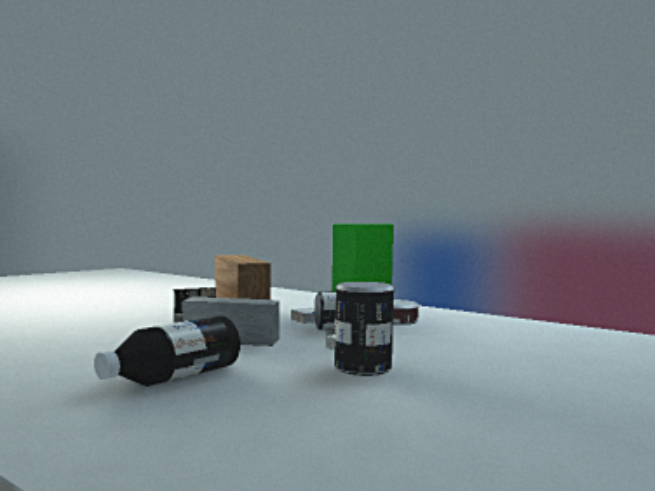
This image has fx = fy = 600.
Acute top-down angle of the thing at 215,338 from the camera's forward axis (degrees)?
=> ~38°
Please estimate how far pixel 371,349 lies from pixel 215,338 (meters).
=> ~0.192 m
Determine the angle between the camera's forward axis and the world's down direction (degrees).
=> ~87°
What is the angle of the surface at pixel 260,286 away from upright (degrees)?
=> ~0°
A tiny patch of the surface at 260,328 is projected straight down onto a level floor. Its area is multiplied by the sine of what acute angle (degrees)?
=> ~0°
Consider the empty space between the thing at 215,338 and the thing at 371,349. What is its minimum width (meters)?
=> ~0.121 m
